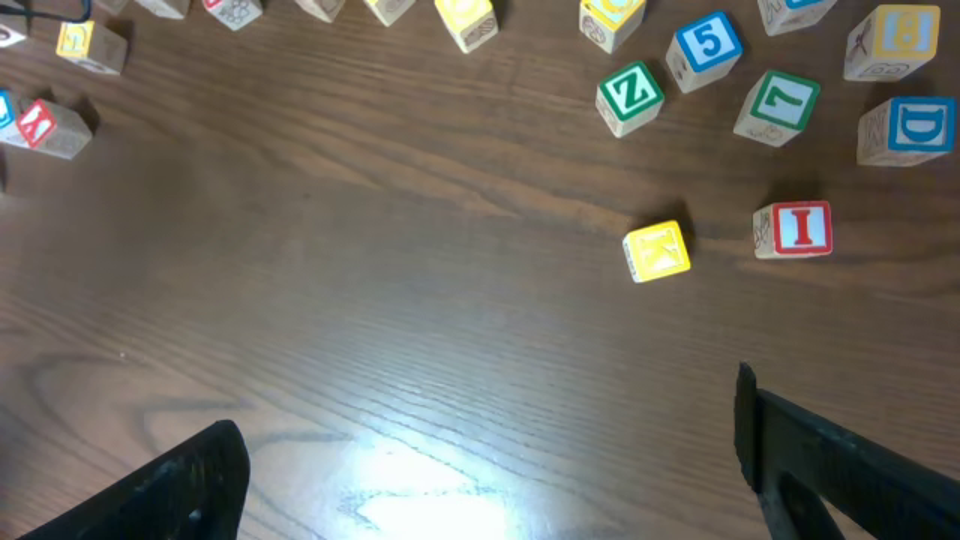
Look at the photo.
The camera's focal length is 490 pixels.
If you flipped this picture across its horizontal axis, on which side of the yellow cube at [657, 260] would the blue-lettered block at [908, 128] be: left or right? Right
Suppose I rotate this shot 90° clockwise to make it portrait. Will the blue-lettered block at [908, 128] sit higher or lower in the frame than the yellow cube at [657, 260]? Lower
